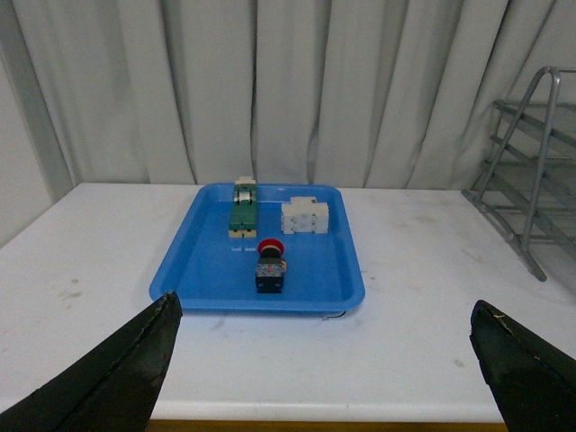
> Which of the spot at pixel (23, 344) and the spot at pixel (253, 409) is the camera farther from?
the spot at pixel (23, 344)
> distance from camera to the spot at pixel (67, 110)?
roughly 66 centimetres
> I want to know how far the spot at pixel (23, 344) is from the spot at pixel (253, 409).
roughly 28 centimetres
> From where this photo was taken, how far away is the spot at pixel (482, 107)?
roughly 65 centimetres
